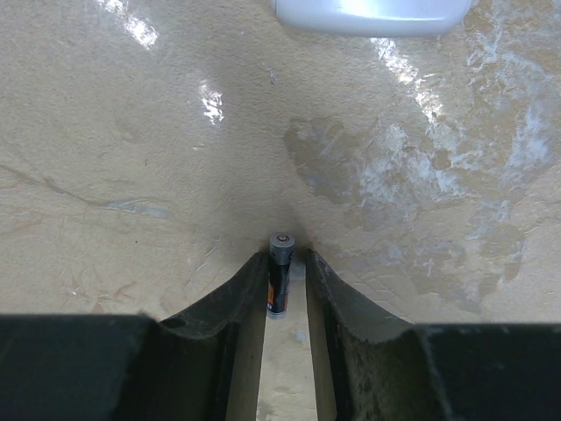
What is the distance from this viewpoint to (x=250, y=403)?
10.3 cm

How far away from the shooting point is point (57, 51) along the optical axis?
0.348 feet

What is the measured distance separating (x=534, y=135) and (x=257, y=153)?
10.0cm

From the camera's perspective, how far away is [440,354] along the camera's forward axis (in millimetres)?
32

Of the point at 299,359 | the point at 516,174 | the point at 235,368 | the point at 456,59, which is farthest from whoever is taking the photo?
the point at 299,359

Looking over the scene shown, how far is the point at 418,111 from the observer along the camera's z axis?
0.118 meters

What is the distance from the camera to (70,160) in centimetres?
12.5

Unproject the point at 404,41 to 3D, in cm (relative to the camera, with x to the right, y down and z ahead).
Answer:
(3.6, -5.4, 10.6)

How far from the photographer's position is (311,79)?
4.41 inches

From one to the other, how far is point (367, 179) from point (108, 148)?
9.6 cm

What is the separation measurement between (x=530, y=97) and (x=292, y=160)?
84 millimetres

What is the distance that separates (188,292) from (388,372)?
0.431ft

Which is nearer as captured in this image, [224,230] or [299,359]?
[224,230]

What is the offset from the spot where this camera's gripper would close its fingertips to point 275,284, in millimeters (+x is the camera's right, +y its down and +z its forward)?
(-4, 12, 2)

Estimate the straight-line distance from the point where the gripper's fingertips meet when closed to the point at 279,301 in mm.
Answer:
22

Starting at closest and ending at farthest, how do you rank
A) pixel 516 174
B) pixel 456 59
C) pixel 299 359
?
pixel 456 59 < pixel 516 174 < pixel 299 359

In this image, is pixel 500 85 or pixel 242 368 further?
pixel 500 85

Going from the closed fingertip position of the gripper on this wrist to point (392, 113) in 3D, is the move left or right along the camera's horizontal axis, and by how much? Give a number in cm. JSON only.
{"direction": "right", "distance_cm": 3.7}

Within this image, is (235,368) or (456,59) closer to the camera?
(235,368)

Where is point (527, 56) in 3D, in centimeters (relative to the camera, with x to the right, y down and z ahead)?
(7.7, -5.1, 10.9)

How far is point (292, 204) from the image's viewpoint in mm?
137

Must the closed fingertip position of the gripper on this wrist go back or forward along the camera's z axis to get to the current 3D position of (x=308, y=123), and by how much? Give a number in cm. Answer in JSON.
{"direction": "back", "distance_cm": 3.0}

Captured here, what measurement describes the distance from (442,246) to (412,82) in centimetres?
7.3

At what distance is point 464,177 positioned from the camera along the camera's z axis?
0.131 meters

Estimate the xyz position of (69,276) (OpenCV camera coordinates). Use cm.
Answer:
(-9.9, 2.8, 15.5)

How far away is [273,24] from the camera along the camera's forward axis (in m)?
0.103

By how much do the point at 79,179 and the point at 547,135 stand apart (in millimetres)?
173
